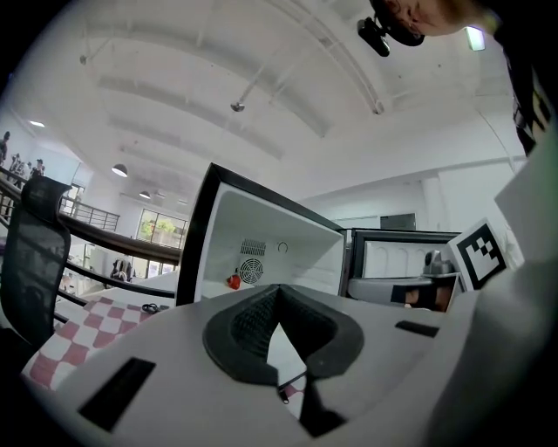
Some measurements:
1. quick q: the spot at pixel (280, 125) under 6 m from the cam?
Yes.
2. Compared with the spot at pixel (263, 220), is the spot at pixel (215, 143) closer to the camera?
No.
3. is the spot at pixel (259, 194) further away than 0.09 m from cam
Yes.
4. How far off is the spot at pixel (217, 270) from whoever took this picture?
0.327 m.
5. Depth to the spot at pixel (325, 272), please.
0.383 m.
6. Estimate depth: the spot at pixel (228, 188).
0.166 m.
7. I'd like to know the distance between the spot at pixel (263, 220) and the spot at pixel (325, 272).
0.263 m.
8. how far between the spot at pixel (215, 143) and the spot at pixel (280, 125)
1.627 m.
